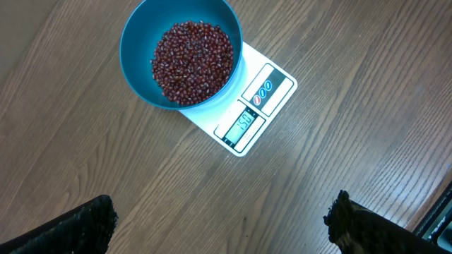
the white scale seen at (234, 117) L-R distance from jaws (cm; count right as positive): 1.2
gripper move toward the blue bowl seen at (152, 18) (cm; use signs: + is right and up and forward): -11.0, 6.9, 30.0
jaw tips to the white scale seen at (234, 117) forward along the gripper's pointing direction (cm): 26.4
